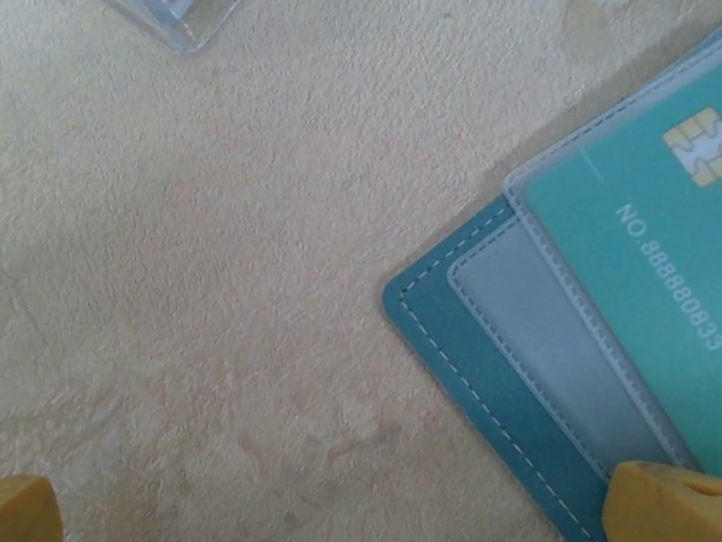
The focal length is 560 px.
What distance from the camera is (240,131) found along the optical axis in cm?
11.5

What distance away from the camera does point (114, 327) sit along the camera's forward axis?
0.364 feet

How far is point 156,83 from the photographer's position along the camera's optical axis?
119mm

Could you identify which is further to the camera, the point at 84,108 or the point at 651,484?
the point at 84,108

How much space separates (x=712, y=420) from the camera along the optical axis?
3.67 inches

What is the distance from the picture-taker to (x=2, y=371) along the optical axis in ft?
0.366

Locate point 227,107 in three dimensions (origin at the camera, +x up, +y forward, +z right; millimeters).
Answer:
(35, 117, -28)

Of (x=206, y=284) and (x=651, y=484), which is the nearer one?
(x=651, y=484)

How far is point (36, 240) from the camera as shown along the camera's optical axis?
0.116 meters

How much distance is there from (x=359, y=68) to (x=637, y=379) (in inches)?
3.12

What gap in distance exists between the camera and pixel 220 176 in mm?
114

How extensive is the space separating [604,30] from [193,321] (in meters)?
0.099

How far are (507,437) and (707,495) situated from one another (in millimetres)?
30

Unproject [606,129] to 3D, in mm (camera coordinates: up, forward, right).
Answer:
(25, 103, 44)

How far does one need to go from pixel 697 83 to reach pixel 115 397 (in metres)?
0.123

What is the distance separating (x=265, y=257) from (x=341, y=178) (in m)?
0.022

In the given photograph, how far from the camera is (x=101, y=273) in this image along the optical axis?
11.3cm

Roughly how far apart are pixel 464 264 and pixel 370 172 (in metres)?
0.026

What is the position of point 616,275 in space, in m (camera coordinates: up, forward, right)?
(-0.001, 0.097, 0.043)

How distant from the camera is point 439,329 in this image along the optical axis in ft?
0.337

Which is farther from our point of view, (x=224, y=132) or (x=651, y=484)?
(x=224, y=132)
